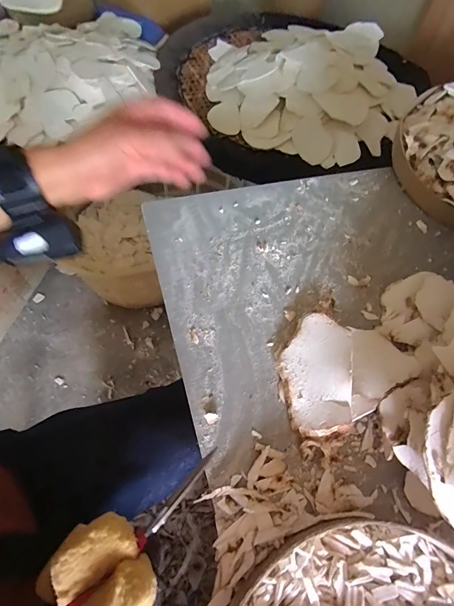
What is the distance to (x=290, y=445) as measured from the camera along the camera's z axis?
15.37 inches

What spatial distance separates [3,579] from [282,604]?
0.783ft

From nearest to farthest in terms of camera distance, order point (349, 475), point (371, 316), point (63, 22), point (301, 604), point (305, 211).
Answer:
point (301, 604), point (349, 475), point (371, 316), point (305, 211), point (63, 22)

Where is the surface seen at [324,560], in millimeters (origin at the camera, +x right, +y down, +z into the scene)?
(93, 246, 315)

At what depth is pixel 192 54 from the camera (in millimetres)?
1191

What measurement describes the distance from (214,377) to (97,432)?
0.639 feet

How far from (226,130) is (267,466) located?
3.147ft

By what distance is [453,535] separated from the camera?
1.147 feet

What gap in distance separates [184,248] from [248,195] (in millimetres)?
141

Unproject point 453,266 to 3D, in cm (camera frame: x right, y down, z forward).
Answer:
(35.5, -5.6, 52.8)

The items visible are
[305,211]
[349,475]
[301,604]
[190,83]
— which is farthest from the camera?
[190,83]

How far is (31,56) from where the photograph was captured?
3.308 ft

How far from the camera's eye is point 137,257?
1031 mm

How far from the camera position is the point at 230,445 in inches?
15.23

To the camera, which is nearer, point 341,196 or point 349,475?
point 349,475

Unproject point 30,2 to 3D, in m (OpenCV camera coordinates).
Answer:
(-0.296, -0.452, 0.560)

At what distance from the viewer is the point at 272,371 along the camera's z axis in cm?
43.1

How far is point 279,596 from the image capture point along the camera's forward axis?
0.967 ft

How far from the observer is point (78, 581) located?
9.68 inches

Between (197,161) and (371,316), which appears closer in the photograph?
(197,161)

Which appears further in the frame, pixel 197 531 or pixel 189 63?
pixel 189 63

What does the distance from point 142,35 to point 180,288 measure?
1289 mm

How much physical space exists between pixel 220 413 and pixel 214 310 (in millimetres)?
136
